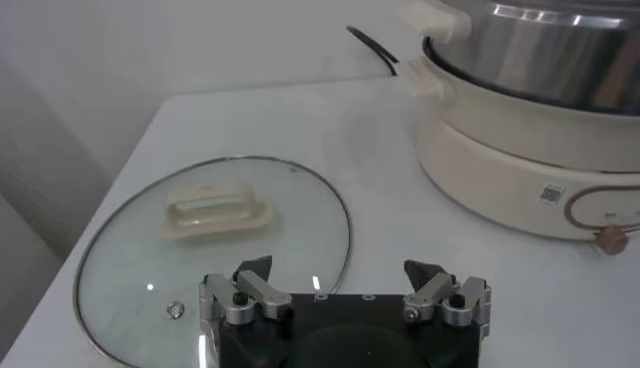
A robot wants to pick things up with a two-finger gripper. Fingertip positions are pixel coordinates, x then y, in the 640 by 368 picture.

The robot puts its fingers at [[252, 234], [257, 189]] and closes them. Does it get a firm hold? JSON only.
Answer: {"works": true}

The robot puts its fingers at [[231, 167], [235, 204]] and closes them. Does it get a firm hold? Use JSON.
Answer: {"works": false, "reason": "finger_hits_object"}

